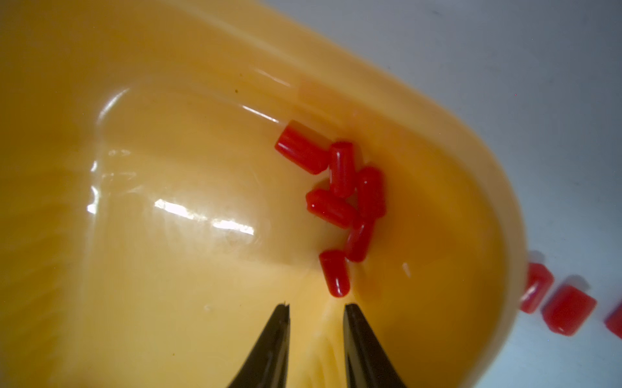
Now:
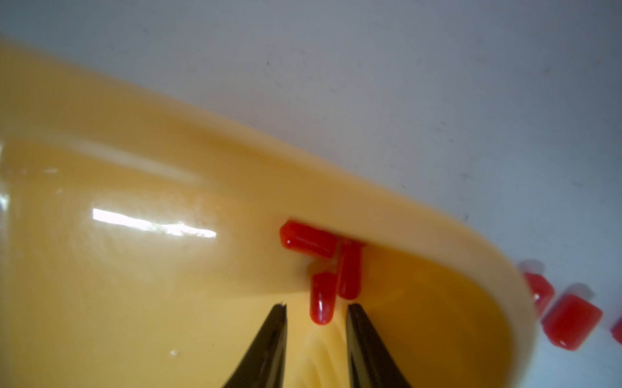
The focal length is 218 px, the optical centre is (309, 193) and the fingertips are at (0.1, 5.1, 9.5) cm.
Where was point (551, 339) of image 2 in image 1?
[549, 326]
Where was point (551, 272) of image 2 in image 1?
[551, 262]
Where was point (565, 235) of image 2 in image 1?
[564, 229]
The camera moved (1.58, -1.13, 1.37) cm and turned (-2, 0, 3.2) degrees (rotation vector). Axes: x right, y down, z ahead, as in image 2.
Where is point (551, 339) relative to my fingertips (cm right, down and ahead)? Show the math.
Match in image 1: (549, 326)
Lens distortion: small
Without the rotation = (549, 326) rotated by (2, 0, -3.2) degrees = (551, 303)
Shift in y = 303 - 339 = -36 px
Pixels from centre = 303 - 193 = 110 px
Depth = (focal length · move down - pixels from centre · move ahead) / shift = (218 · (-1.13) - 110 · 1.37) / (-36) = (-246.34 - 150.7) / (-36) = -397.04 / (-36) = 11.0 cm
Right of the camera ≈ 12.2 cm
Down from the camera ≈ 6.9 cm
Offset = (right, down, depth) - fingertips = (12.2, 6.9, 11.0) - (0.1, 5.1, 9.5) = (12.1, 1.8, 1.5) cm
Would closing now pinch that exact spot? no
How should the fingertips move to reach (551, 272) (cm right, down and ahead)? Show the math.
Match in image 1: (551, 262)
Lens distortion: small
Without the rotation = (551, 262) rotated by (2, 0, -3.2) degrees = (552, 240)
Shift in y = 240 - 272 = -32 px
Pixels from centre = 240 - 193 = 47 px
Depth = (focal length · move down - pixels from centre · move ahead) / shift = (218 · (-1.13) - 47 · 1.37) / (-32) = (-246.34 - 64.39) / (-32) = -310.73 / (-32) = 9.7 cm
Right of the camera ≈ 10.8 cm
Down from the camera ≈ 3.3 cm
Offset = (right, down, depth) - fingertips = (10.8, 3.3, 9.7) - (0.1, 5.1, 9.5) = (10.7, -1.8, 0.2) cm
Would closing now pinch that exact spot? no
